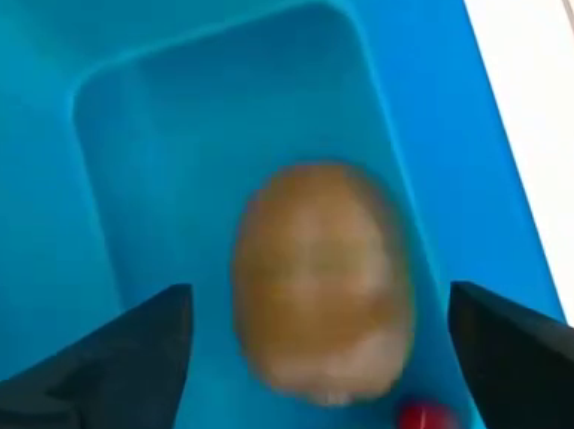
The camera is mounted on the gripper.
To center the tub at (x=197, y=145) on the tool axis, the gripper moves 4.0 cm left and 2.0 cm up.
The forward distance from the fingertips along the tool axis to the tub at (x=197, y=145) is 7.4 cm.
